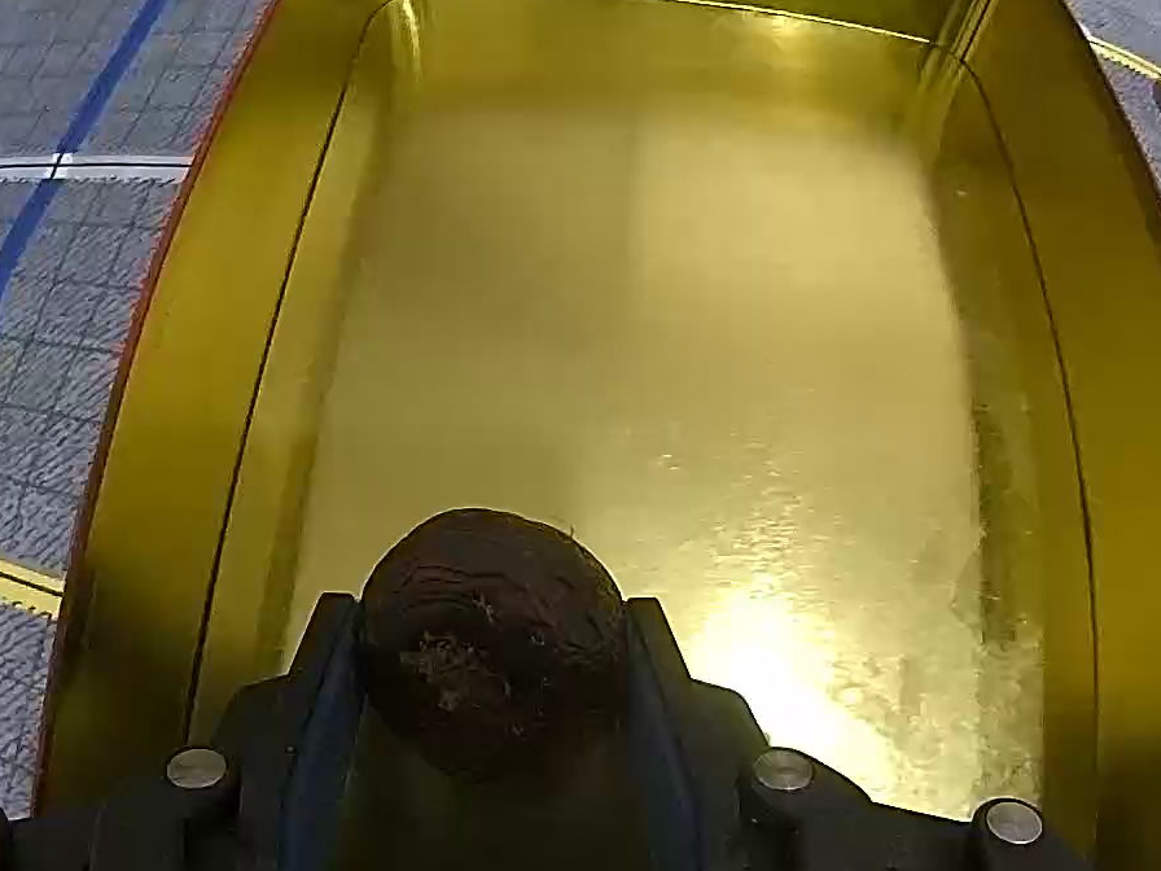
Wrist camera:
Please state how far the dark brown round fruit at (496,635) has to travel left/right, up/down and forward/back, in directions relative to the camera, to get to the gold-lined tin at (1131,363).
1) 5 in to the left, 2 in up, 1 in forward
2) 5 in to the right, 2 in down, 1 in forward
3) 5 in to the right, 2 in up, 1 in forward
4) 5 in to the left, 2 in down, 1 in forward
3
Is the 2 in opening of the gripper wide enough for the dark brown round fruit at (496,635)?
1) No
2) Yes
2
